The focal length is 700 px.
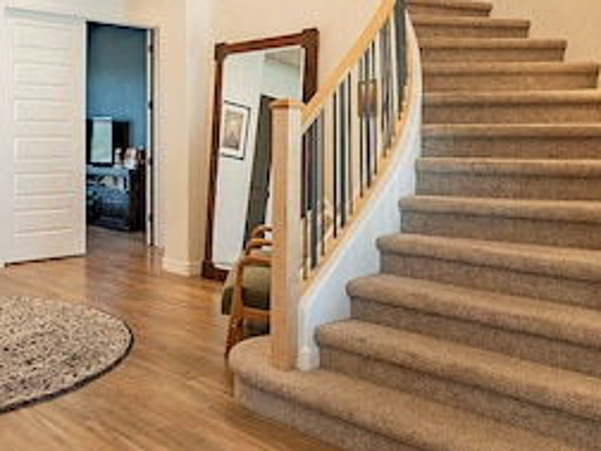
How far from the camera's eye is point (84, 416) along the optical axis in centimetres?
304

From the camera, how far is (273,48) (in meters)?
5.40

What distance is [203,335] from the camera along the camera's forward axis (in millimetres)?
4282

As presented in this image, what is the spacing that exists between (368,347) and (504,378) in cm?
56

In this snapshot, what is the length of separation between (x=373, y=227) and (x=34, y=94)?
160 inches

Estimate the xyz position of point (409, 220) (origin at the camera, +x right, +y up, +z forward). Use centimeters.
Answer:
(52, 4, 378)

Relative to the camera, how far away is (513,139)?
4.00m

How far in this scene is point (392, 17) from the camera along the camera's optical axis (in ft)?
12.4

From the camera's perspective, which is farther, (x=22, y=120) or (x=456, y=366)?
(x=22, y=120)

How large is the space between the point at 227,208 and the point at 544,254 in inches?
117

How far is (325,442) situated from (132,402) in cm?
89

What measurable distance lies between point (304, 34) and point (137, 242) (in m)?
3.43

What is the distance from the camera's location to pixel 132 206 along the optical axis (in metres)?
8.18

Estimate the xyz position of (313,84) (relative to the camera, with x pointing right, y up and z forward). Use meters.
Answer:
(0.07, 1.04, 5.18)

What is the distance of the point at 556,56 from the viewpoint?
506 centimetres

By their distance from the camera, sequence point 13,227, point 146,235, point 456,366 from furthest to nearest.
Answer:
1. point 146,235
2. point 13,227
3. point 456,366

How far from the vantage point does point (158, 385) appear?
11.3ft

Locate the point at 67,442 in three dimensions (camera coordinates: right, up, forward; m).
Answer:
(-0.94, -0.86, 2.79)

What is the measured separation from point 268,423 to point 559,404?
1.13 meters

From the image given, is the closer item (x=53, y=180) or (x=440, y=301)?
(x=440, y=301)

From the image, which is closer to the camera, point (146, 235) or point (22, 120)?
point (22, 120)

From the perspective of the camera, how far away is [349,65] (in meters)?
3.39

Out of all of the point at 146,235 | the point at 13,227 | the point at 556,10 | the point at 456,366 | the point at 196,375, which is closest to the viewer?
the point at 456,366
